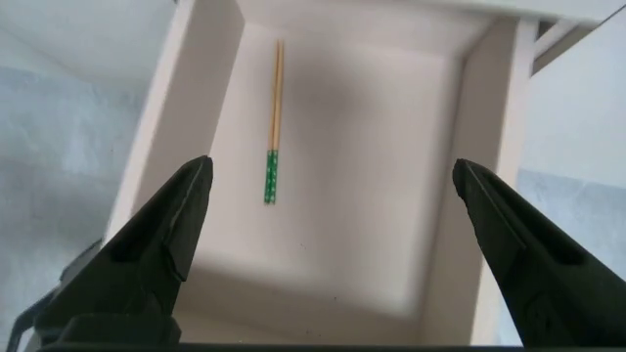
Q: What's the camera's distance to the drawer floor seen at (372, 186)? Report lengths in centimeters.
A: 41.2
Q: What's the camera's distance to the spot at (373, 209)? Report lengths in centimeters.
A: 41.0
Q: What's the camera's distance to the spot at (437, 160)? Report lengths in centimeters.
A: 40.4
Q: What's the camera's distance to the spot at (420, 27)? Report lengths in centimeters.
A: 37.3
Q: What's the camera's distance to the chopsticks seen at (272, 123)? Report lengths in centimeters.
A: 42.9
Q: What's the camera's distance to the spot at (140, 25)? Report lengths in centimeters.
A: 41.1
Q: How far off is the spot at (18, 261) from whoever took this picture? Report lengths in centimeters.
A: 81.9
Q: Estimate how far from the lens the spot at (394, 119) is. Report lengths in centimeters.
A: 41.8
